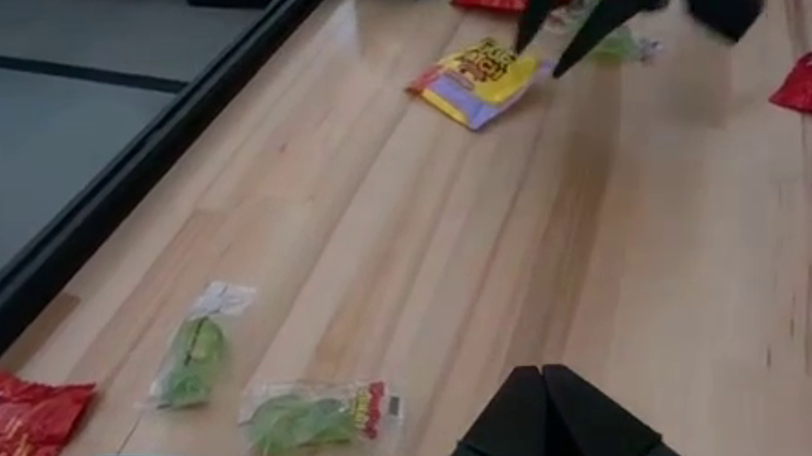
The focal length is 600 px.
Which way should I push the yellow candy packet @ x=479, y=79 to get it farther from the small green packet @ x=192, y=368: right or left, from the camera's view?

right

Would the centre of the photo get closer to the small green packet @ x=192, y=368 if the small green packet @ x=192, y=368 were nudged slightly leftward?

no

Suppose a depth sensor read the small green packet @ x=192, y=368 as exactly as far away as the yellow candy packet @ x=479, y=79, and the reading for the yellow candy packet @ x=479, y=79 was accurate. Was the reading for the small green packet @ x=192, y=368 too high or too low?

too high

If a cord tied at the lens exactly reached the small green packet @ x=192, y=368, would it be too short for the yellow candy packet @ x=479, y=79?

yes

